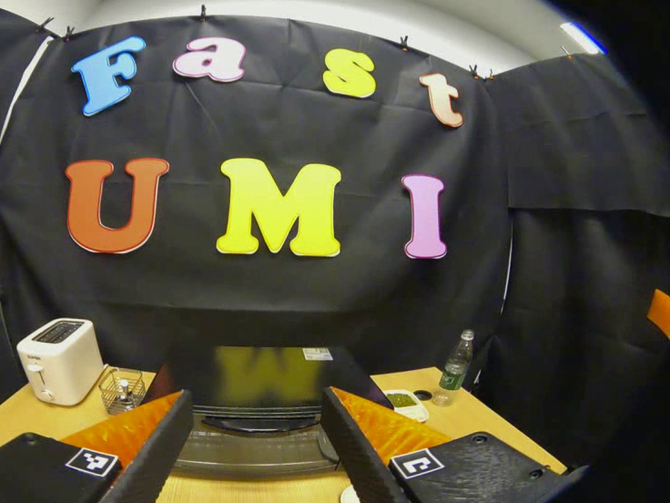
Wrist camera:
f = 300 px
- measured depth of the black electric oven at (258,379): 33.9 centimetres
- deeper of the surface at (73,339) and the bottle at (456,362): the bottle at (456,362)
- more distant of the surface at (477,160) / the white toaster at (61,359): the surface at (477,160)
